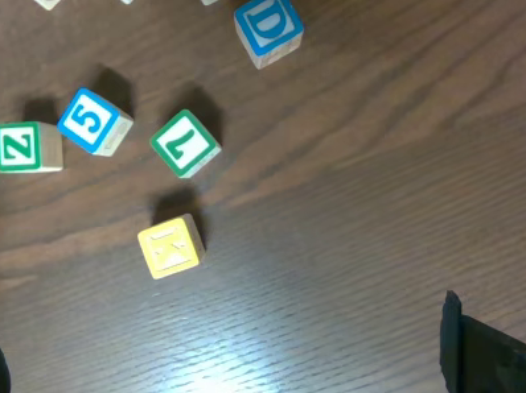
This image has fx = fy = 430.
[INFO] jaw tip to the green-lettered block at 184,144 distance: 6.8 inches
